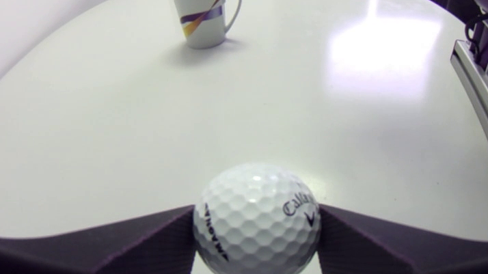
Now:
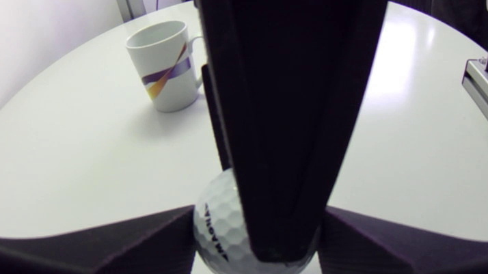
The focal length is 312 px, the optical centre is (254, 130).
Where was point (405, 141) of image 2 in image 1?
[387, 91]
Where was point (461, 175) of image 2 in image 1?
[429, 124]
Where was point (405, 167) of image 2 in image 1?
[382, 109]
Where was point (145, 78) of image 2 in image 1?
[182, 18]
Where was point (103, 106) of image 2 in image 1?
[142, 41]
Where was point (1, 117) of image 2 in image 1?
[44, 46]
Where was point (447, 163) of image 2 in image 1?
[419, 113]
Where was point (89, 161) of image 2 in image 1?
[126, 79]
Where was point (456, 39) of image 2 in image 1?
[458, 27]
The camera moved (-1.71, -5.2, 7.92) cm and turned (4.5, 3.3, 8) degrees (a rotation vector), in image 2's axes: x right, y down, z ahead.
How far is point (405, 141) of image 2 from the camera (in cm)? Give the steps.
In image 1: (387, 91)
Lens distortion: too large to triangulate
Depth ≈ 29.3 cm
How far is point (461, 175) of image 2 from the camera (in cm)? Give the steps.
In image 1: (429, 124)
Lens distortion: too large to triangulate
Depth ≈ 24.7 cm
